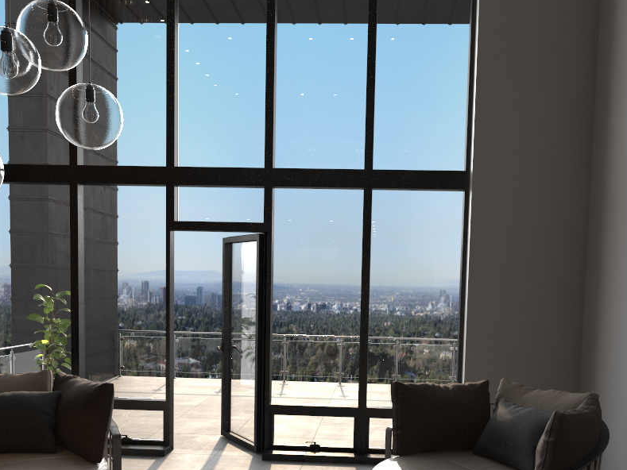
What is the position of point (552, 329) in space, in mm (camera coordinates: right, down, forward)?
(1985, 778, 5654)

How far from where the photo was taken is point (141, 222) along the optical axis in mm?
6327

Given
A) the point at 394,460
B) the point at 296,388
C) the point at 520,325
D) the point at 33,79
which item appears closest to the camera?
the point at 33,79

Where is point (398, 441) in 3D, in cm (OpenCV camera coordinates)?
(57, 138, 451)

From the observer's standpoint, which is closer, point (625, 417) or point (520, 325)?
point (625, 417)

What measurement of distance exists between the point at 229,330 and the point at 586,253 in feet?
11.0

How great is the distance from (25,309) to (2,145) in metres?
1.46

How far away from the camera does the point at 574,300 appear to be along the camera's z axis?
18.6ft

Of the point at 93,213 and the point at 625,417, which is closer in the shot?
the point at 625,417

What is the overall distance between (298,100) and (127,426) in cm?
327

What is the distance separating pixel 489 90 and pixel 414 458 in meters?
3.10

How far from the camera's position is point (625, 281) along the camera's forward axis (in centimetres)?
473

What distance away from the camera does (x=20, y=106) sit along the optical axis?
6.50 m

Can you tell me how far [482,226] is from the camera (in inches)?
227

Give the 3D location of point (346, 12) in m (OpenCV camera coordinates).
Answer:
(0.29, -1.87, 6.28)

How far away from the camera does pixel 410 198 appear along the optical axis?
611cm

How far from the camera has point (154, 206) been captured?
249 inches

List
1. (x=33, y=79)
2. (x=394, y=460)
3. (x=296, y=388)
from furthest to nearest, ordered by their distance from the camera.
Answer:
(x=296, y=388)
(x=394, y=460)
(x=33, y=79)

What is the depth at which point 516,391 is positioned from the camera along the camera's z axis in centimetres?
465

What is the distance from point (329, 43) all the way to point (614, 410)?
3.80 meters

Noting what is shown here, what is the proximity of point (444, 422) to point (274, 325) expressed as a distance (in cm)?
208

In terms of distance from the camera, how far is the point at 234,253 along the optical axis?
677cm

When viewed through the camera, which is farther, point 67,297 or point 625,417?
point 67,297
